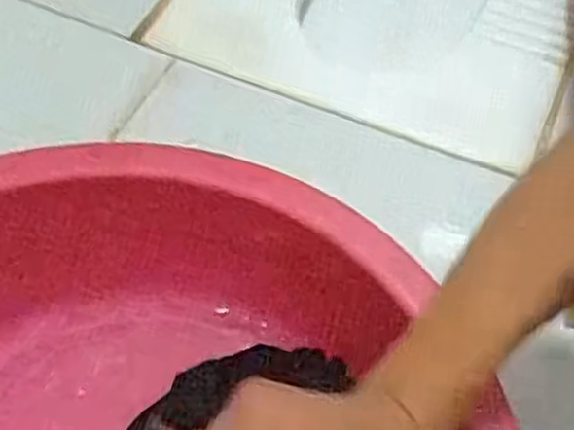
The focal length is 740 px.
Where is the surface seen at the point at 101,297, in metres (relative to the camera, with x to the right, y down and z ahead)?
(-0.147, 0.065, 0.627)

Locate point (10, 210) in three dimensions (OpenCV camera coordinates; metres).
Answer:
(-0.198, -0.004, 0.571)

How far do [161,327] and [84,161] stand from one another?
0.530ft

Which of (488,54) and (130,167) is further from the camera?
(488,54)

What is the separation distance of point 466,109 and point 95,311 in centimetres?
49.9

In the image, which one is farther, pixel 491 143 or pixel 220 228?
pixel 491 143

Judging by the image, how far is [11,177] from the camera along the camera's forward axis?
22.20 inches

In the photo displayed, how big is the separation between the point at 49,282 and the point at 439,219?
446 mm

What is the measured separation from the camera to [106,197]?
57.0 cm

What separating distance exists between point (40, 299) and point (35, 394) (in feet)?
0.24

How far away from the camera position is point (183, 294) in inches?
24.58

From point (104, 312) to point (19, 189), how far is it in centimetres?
13.1

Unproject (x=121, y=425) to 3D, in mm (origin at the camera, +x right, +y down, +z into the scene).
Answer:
(-127, 165, 613)

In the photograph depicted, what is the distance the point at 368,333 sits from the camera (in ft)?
1.75

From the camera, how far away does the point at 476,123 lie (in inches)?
35.61

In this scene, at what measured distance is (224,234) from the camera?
0.58 meters

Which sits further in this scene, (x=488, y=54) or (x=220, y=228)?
(x=488, y=54)

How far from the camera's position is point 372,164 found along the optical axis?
2.767 feet

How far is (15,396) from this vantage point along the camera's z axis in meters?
0.61

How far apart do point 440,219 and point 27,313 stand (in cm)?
46.0

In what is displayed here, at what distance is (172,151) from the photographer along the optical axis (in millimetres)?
565
